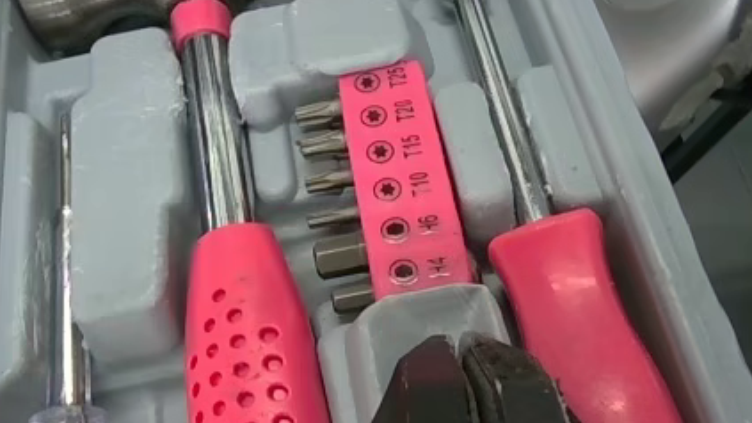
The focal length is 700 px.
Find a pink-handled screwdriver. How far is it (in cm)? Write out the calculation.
Location: (552, 265)
Opposite edges: (522, 326), (614, 288)
Size in pixels = sqrt((614 - 522)^2 + (326 - 288)^2) = 100 px
Real size: about 1.5 cm
Distance from the camera = focal length * real size / size in pixels = 700 * 1.5 / 100 = 10.5 cm
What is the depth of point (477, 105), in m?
0.12
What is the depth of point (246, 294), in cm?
11.0
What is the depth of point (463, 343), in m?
0.10
